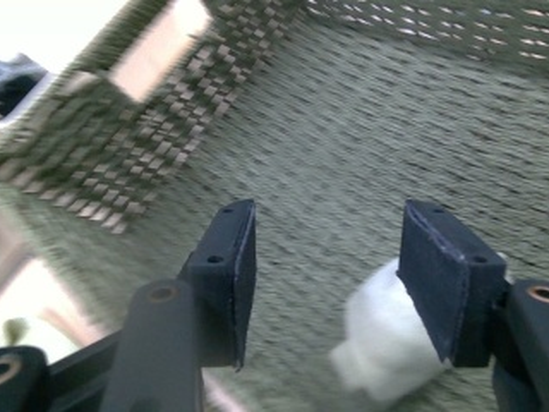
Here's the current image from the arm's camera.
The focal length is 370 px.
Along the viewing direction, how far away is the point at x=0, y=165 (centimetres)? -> approx. 20.7 centimetres
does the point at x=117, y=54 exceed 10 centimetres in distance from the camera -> yes
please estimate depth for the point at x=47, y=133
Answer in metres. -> approx. 0.217 metres
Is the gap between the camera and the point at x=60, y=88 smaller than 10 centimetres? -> no
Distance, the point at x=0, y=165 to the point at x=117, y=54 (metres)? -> approx. 0.088 metres
